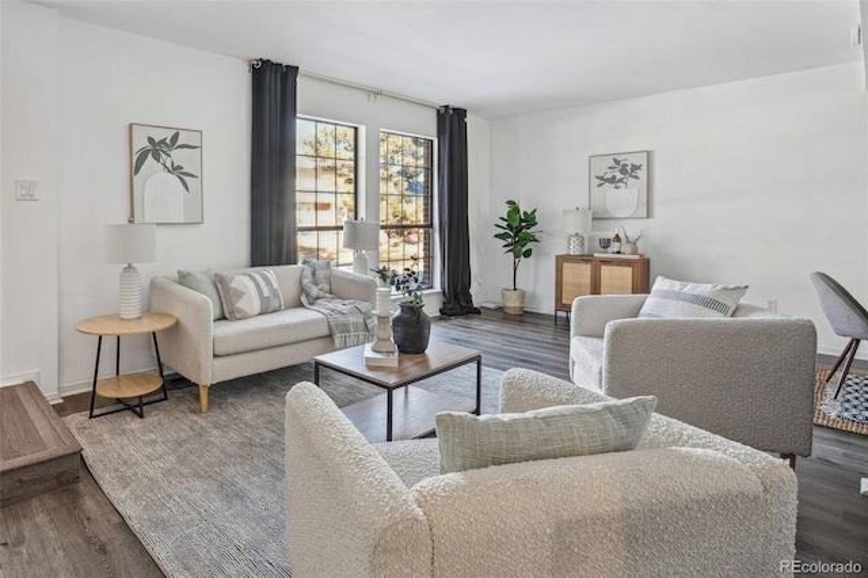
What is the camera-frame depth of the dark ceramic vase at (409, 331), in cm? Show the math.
Edges: (411, 301), (411, 354)
True span parallel to the image plane ≈ 29.4 cm
Span in the image = 354 - 301 = 53 px
Focal length ≈ 530 px
Depth = focal length * true span / span in the image = 530 * 29.4 / 53 = 294.0 cm
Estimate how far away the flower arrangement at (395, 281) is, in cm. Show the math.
Edges: (373, 272), (422, 272)
True span parallel to the image plane ≈ 27.3 cm
Span in the image = 422 - 373 = 49 px
Depth = focal length * true span / span in the image = 530 * 27.3 / 49 = 295.3 cm
